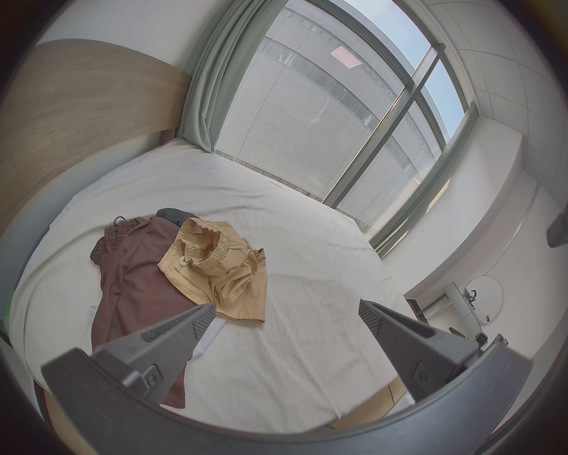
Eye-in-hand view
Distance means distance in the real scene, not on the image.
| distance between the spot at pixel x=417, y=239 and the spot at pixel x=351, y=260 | 1.5 meters |
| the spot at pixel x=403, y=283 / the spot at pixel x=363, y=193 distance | 1.3 meters |
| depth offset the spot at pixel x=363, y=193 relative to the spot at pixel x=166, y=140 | 0.7 meters |
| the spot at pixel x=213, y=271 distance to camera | 0.3 meters |
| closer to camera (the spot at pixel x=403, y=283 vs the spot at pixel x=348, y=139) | the spot at pixel x=348, y=139 |
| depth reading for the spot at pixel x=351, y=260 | 0.9 meters |
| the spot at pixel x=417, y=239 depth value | 1.6 meters |
